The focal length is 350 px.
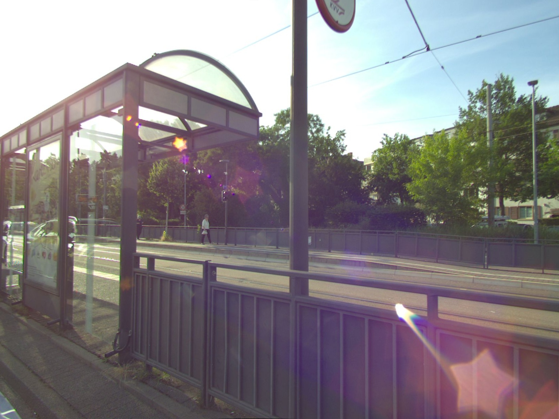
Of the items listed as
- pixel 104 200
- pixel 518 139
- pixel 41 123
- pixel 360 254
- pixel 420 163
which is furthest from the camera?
pixel 104 200

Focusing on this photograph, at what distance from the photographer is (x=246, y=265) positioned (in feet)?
41.0

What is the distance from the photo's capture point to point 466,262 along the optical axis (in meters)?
12.1

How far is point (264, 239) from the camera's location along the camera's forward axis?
17.4m

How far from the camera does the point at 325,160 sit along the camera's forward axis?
39.5 metres

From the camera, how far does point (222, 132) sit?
4824mm

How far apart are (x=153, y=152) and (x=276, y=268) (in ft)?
22.7

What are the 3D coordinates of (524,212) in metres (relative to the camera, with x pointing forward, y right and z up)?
(45.44, 30.27, -0.41)

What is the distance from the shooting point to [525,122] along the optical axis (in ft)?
114

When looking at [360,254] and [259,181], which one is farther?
[259,181]

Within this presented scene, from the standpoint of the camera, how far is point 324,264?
474 inches

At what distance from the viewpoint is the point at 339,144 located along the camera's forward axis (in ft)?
140

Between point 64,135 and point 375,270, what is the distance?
9318 mm

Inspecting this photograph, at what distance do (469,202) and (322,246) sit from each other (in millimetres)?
11809

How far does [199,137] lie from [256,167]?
2592 centimetres

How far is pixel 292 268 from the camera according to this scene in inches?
477

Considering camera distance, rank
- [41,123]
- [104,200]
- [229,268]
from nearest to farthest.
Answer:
1. [41,123]
2. [229,268]
3. [104,200]

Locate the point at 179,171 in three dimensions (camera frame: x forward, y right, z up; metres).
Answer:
(21.59, -6.31, 2.31)

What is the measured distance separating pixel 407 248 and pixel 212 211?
2087cm

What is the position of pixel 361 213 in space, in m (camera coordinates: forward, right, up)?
(27.51, 6.32, -0.26)

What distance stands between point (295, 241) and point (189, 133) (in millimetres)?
11522

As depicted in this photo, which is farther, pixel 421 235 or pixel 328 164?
pixel 328 164

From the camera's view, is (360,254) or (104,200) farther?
(104,200)
